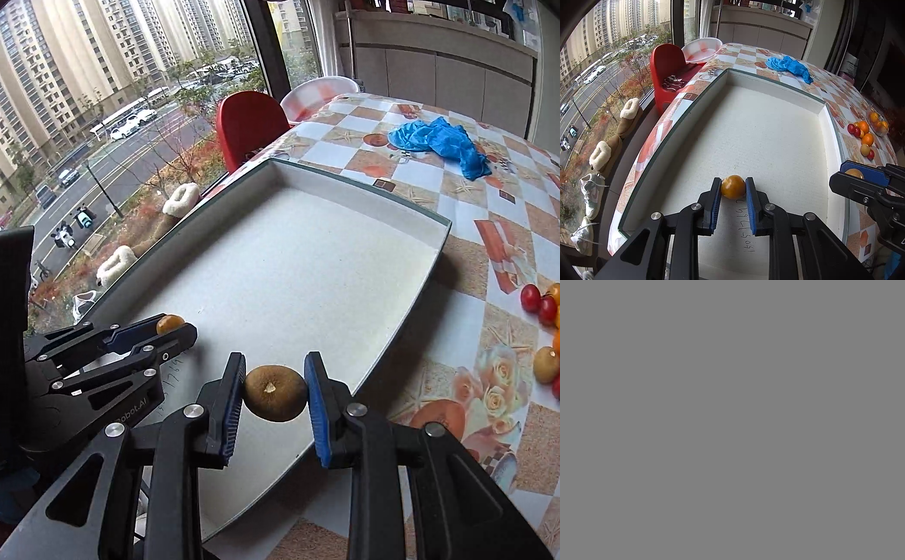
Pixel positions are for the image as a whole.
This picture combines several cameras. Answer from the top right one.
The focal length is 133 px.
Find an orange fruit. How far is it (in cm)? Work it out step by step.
Pixel: (733, 187)
Opposite edges: (733, 174), (733, 199)
Size in pixels = 199 - 174 = 25 px
Actual size ≈ 2.2 cm
Depth = focal length · actual size / size in pixels = 133 · 2.2 / 25 = 11.7 cm
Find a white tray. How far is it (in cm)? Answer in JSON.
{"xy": [776, 134], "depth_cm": 18.1}
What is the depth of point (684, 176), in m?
0.131
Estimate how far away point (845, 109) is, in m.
0.280
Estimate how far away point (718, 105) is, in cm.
20.2
